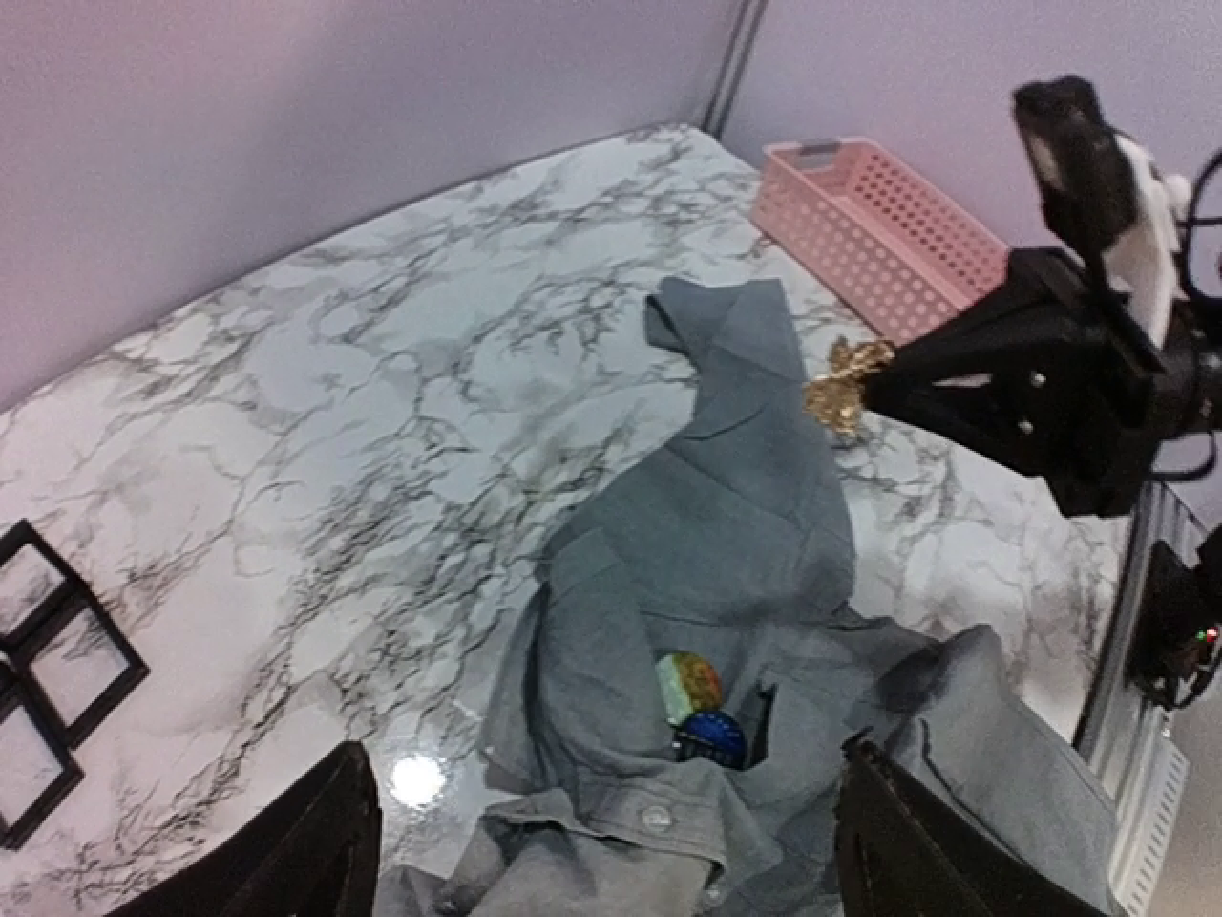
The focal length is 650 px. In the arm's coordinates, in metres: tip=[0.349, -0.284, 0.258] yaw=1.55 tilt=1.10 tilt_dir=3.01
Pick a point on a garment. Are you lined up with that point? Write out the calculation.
Garment: at (715, 553)
Going straight down, the gripper lands at: (511, 838)
Error right in the picture ≈ 0.116 m
Error up in the picture ≈ 0.174 m
Picture right, in the arm's axes = (cos(yaw), sin(yaw)) = (cos(1.55), sin(1.55)) = (0.021, 1.000)
Picture up, in the arm's axes = (-sin(yaw), cos(yaw)) = (-1.000, 0.021)
Move = error right × picture right + error up × picture up = 0.116 × (0.021, 1.000) + 0.174 × (-1.000, 0.021) = (-0.172, 0.120) m
Goal = tip + move = (0.349, -0.284) + (-0.172, 0.120) = (0.177, -0.164) m
Length of the move = √((-0.172)² + 0.120²) = 0.210 m
Lined up (within 0.02 m)? 0.210 ≥ 0.02, so no
